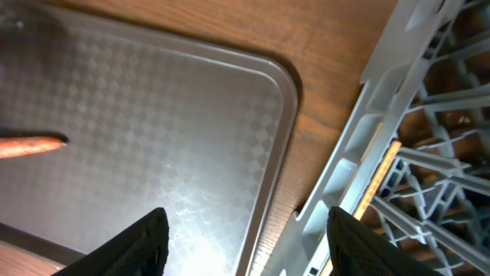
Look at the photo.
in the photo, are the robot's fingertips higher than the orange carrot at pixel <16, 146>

no

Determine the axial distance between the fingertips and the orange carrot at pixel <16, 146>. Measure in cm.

~19.2 cm

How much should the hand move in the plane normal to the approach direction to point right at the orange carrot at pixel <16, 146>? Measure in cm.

27.4 cm to the left, 6.3 cm down

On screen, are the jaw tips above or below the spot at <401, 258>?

above

